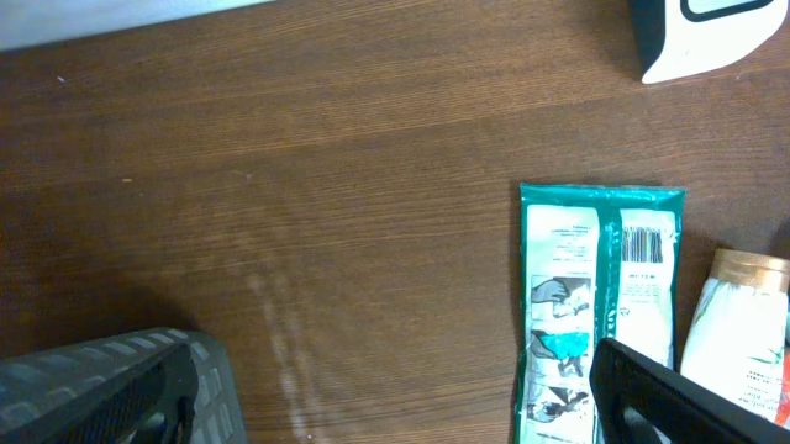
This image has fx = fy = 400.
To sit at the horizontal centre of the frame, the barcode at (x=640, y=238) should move left.
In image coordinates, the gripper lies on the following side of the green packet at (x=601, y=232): left.
